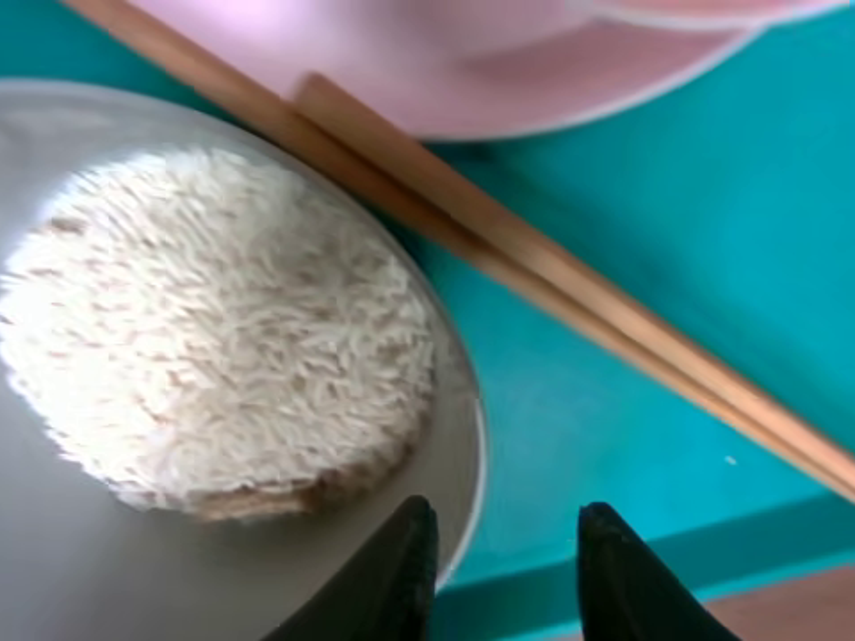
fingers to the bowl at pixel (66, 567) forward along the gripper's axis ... 20 mm
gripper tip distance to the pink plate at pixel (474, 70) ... 85 mm
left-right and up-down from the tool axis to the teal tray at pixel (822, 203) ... 76 mm right, 37 mm up
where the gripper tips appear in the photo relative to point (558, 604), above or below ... above
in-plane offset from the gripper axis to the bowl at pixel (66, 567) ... 98 mm left, 33 mm down
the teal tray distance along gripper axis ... 67 mm
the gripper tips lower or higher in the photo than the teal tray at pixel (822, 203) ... lower
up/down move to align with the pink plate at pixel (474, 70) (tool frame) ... 67 mm up
